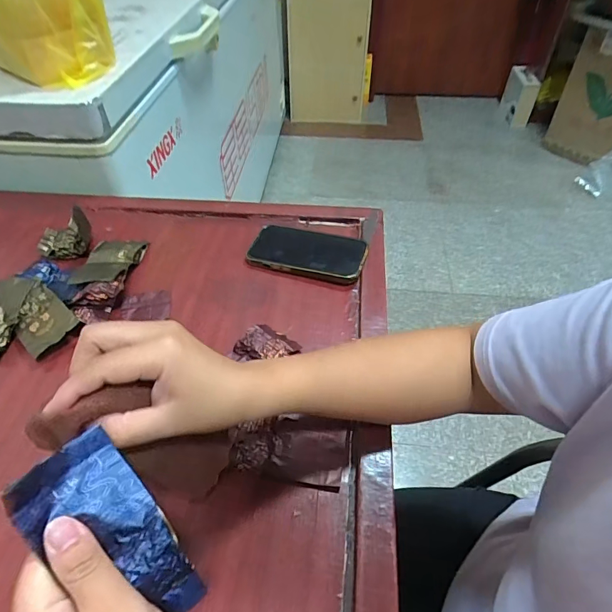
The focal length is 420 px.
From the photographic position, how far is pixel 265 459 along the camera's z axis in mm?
360

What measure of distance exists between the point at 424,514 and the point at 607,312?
0.402 metres

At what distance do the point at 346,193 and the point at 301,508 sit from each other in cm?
189.7

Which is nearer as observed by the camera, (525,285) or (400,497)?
(400,497)

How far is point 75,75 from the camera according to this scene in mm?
632

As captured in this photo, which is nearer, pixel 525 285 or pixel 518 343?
pixel 518 343

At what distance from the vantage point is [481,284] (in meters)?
1.616

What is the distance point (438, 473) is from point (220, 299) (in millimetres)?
873

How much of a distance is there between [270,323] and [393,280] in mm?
1197

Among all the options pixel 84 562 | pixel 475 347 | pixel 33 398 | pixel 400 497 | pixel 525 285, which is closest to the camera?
pixel 84 562

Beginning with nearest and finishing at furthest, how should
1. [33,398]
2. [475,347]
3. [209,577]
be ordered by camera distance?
[209,577]
[475,347]
[33,398]

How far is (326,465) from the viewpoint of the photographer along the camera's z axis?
0.366m

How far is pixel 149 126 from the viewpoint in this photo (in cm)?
106.3

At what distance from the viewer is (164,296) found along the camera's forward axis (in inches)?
19.76

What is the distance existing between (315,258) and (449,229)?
4.986 feet

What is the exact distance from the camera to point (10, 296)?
0.484 meters

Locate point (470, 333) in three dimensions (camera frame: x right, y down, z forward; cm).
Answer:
(15.3, 2.5, 39.0)

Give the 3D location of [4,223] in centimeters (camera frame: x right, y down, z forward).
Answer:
(-45.8, -12.6, 63.5)

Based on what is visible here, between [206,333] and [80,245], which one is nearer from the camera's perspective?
[206,333]

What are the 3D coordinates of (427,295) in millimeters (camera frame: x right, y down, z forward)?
(450, -41, 1555)

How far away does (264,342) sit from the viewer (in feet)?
1.431

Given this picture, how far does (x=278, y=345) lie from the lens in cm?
43.6

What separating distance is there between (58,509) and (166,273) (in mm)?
359
